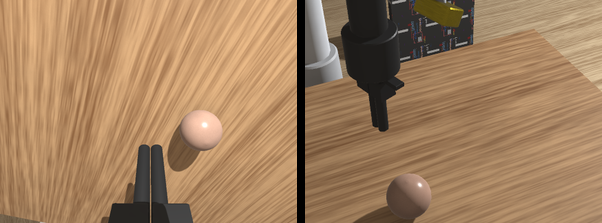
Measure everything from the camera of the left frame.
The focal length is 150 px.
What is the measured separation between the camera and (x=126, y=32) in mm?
177

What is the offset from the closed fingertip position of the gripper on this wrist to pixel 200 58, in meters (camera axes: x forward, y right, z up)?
(0.045, 0.065, 0.104)

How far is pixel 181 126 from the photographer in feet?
0.665

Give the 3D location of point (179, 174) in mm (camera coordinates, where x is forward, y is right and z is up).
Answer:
(292, 61, -123)

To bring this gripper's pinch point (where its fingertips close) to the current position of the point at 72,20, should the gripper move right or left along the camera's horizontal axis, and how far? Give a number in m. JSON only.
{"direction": "left", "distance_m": 0.090}

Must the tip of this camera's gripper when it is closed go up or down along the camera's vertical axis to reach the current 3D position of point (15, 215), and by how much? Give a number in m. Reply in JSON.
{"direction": "down", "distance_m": 0.224}

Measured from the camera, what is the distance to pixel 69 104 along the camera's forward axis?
0.222 meters

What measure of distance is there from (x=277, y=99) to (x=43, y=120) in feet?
1.175

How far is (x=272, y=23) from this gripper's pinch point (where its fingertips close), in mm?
199

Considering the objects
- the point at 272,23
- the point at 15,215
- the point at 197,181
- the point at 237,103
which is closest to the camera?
the point at 272,23

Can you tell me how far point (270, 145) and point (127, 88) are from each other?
0.855 feet

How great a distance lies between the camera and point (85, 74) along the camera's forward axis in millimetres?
201

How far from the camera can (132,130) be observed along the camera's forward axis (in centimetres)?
24.4

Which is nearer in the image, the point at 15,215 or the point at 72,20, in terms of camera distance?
the point at 72,20

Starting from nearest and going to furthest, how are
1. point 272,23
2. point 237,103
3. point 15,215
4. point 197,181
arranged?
point 272,23, point 237,103, point 197,181, point 15,215

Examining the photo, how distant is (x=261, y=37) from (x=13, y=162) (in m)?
0.446

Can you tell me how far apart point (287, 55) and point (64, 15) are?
0.902 feet

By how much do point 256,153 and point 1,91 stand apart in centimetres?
42.4

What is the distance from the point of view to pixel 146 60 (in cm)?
19.1

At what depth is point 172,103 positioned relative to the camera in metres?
0.220

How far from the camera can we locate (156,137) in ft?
0.820

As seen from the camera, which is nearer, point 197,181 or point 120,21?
point 120,21

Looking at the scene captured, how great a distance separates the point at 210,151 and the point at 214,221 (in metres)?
0.237

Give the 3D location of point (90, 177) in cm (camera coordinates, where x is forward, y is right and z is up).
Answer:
(29.9, -11.8, -13.3)

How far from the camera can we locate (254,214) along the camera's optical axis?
14.09 inches

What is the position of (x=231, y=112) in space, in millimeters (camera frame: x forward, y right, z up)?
(226, 126, -2)

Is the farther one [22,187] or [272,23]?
[22,187]
